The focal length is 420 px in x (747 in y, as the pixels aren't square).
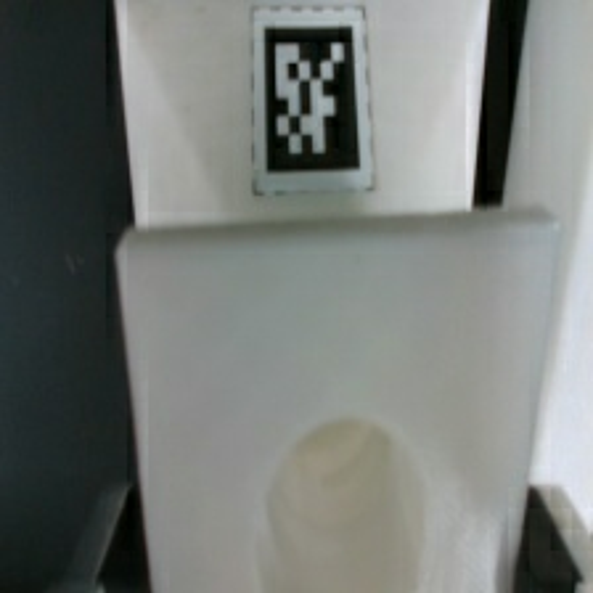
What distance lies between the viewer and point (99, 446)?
5.03 inches

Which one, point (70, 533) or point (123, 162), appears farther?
point (70, 533)

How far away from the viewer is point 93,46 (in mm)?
104

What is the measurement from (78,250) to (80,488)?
0.146 feet

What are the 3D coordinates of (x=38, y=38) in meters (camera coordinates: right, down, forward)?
(-0.064, -0.035, 0.102)

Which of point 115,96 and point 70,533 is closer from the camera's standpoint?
point 115,96

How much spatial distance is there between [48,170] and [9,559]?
76mm

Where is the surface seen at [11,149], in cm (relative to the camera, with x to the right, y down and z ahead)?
(-7.4, -2.0, 10.7)

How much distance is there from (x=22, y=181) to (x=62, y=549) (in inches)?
2.68

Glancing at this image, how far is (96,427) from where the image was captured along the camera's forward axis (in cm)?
12.6

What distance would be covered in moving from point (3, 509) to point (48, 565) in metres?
0.017

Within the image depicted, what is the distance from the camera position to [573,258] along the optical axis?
0.306ft

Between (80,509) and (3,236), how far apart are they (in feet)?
0.171

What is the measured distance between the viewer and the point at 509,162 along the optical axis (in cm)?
11.6

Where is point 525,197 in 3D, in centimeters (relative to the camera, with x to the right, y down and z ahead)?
(5.8, -1.4, 10.9)

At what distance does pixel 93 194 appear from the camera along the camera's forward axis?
0.111 meters

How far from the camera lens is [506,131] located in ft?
0.380

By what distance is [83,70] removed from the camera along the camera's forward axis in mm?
105

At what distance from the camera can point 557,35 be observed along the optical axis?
0.098 m

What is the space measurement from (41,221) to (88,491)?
0.050 m

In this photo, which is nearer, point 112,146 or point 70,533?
point 112,146
